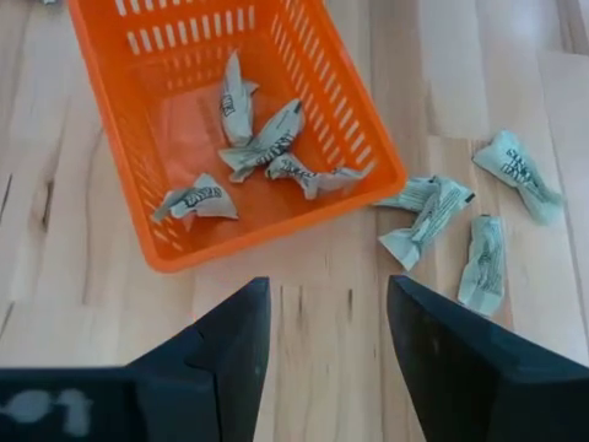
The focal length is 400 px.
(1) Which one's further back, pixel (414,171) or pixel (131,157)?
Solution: pixel (414,171)
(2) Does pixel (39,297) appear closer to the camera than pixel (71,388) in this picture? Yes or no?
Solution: no
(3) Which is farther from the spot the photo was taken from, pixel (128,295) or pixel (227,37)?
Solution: pixel (227,37)
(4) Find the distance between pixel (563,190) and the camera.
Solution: 250 mm
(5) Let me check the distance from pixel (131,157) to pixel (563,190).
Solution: 254 mm
